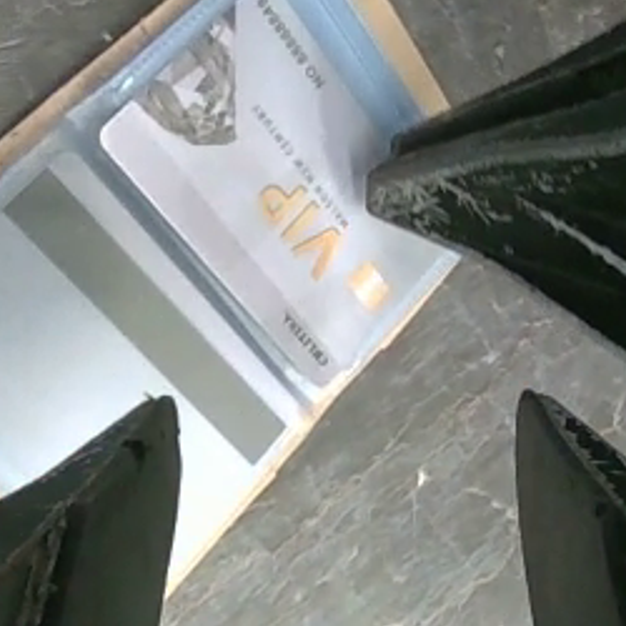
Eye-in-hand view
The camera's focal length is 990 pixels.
Prompt: Tell me how long the whitish credit card is, end to end. (in mm)
Response: 84 mm

